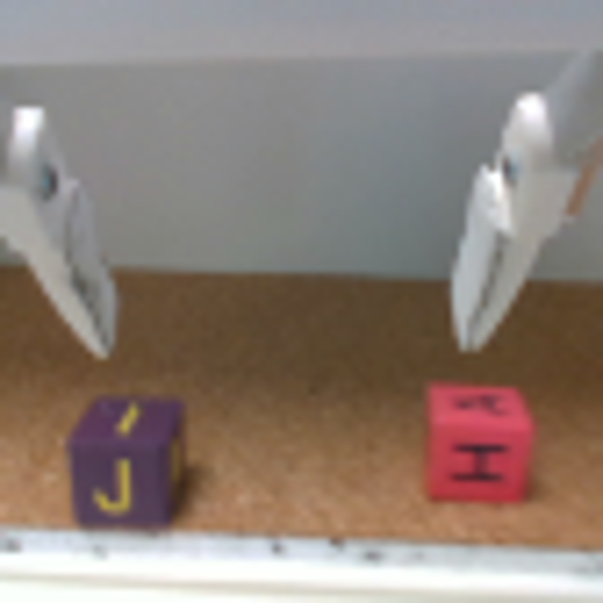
* **distance camera to the spot at 491,470:** 33 cm
* **the spot at 506,427 depth (from camera):** 32 cm
